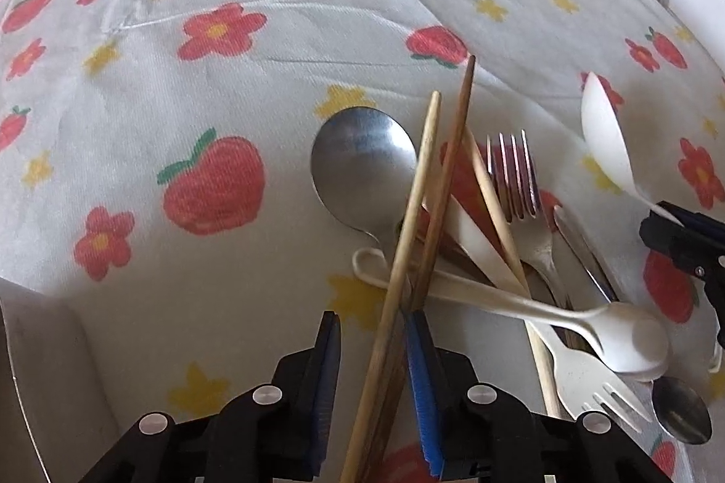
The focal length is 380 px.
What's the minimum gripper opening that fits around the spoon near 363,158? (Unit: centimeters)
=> 4.1 cm
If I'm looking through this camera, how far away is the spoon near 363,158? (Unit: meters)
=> 0.150 m
